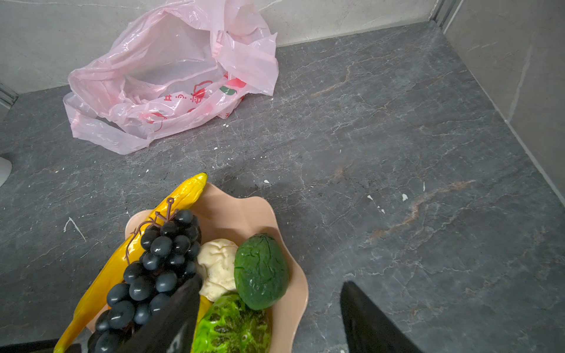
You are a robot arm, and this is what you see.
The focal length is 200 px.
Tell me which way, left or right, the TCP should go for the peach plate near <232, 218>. left
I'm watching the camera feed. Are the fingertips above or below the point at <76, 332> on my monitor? above
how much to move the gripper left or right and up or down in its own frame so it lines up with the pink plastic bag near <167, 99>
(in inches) left: 7.1, up: 1.7
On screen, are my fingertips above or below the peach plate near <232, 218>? below
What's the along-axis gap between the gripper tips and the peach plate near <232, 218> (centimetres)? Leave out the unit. 16.4
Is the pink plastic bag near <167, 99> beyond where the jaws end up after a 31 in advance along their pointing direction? no
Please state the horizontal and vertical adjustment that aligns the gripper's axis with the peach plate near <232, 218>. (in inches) left: 2.0, down: 3.5
